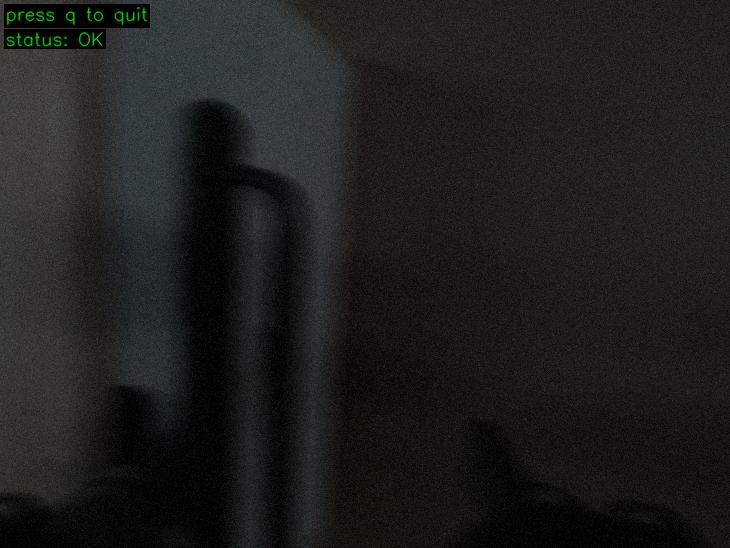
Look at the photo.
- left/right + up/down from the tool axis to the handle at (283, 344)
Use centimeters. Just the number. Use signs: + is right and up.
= (-1.9, 4.1)
